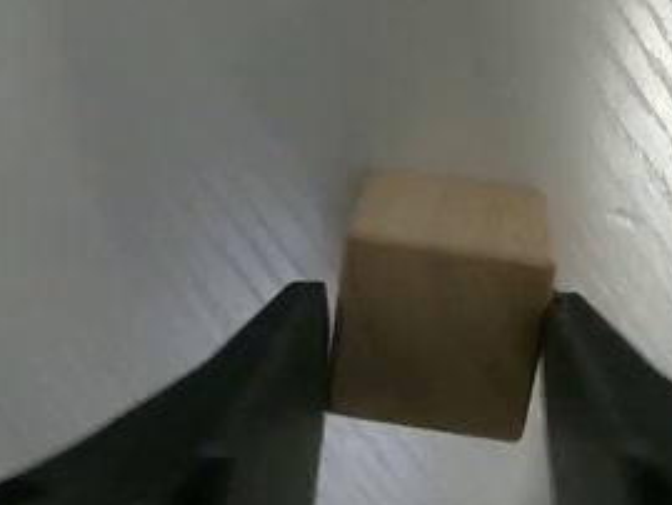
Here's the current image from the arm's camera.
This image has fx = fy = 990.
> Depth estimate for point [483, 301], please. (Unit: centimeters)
13.6
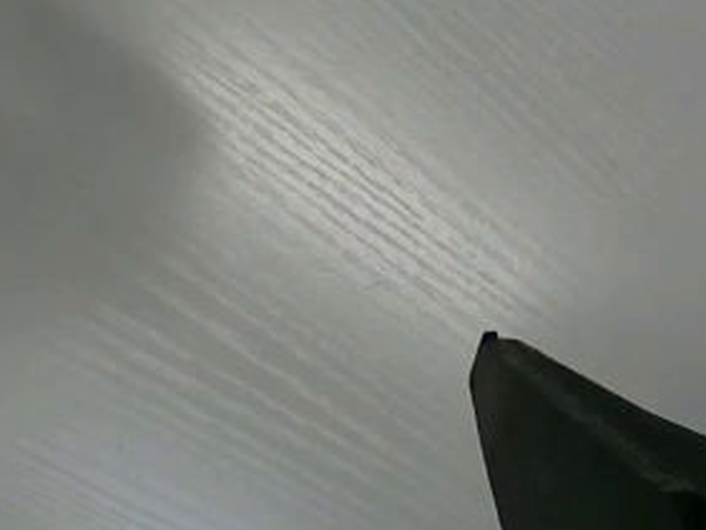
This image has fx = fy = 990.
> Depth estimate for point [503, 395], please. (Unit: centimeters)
13.6
